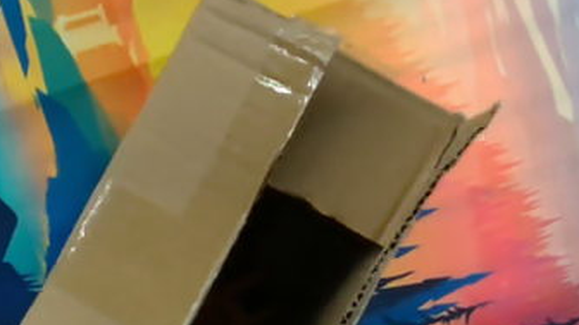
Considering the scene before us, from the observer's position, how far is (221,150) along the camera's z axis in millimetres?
267

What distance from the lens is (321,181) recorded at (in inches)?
11.38

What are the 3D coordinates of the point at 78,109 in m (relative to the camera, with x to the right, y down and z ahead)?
(-0.114, -0.029, 0.416)

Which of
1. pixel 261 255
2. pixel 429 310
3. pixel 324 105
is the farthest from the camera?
pixel 429 310

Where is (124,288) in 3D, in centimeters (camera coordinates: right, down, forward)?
(-5.8, 4.4, 27.0)

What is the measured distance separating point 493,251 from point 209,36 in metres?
0.245

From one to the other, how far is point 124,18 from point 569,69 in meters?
0.248

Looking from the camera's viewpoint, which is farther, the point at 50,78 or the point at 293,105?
the point at 50,78

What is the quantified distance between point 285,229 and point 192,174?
0.147 m

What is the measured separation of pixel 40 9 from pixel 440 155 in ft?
0.773

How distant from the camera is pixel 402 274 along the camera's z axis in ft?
1.453

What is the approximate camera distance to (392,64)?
0.436 meters

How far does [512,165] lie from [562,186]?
0.103ft

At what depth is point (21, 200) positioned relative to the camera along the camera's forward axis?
414 mm

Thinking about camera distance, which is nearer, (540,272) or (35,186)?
(35,186)

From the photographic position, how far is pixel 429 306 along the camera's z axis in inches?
17.54

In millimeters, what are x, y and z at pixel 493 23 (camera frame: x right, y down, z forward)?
(113, -77, 443)

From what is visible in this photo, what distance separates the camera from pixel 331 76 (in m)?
0.289

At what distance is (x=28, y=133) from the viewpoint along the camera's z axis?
16.26 inches

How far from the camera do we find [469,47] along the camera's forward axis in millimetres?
442

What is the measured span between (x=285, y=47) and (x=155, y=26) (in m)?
0.173

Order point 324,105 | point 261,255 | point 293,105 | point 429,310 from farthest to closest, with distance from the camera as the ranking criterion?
point 429,310 > point 261,255 > point 324,105 > point 293,105

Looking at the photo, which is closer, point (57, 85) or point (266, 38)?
point (266, 38)
